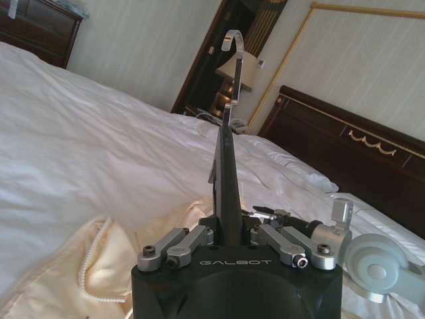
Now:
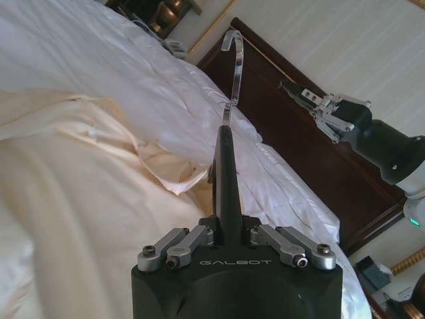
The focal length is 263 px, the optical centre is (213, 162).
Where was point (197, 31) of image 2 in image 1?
[251, 105]
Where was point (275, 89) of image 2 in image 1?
[337, 137]
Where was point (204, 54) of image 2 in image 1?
[262, 123]
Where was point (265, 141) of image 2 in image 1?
[342, 189]
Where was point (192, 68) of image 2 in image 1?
[255, 138]
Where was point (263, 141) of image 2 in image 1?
[339, 190]
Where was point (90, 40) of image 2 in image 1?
[182, 153]
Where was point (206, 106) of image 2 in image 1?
[276, 174]
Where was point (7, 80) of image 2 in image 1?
[157, 205]
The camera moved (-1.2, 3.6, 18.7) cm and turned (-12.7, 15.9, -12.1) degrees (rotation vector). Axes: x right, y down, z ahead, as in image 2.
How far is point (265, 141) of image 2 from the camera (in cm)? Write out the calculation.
Same point in image 1: (342, 189)
Lens distortion: small
Without the rotation = (342, 189) rotated by (12.7, -15.9, 12.1) degrees = (258, 148)
Disparity in x = 258 - 265 = -7 px, too small to triangulate
Depth by eye ~ 200.4 cm
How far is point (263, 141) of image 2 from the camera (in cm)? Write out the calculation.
Same point in image 1: (339, 190)
Lens distortion: small
Without the rotation = (339, 190) rotated by (12.7, -15.9, 12.1) degrees = (256, 148)
Disparity in x = 256 - 263 = -7 px, too small to triangulate
Depth by eye ~ 200.7 cm
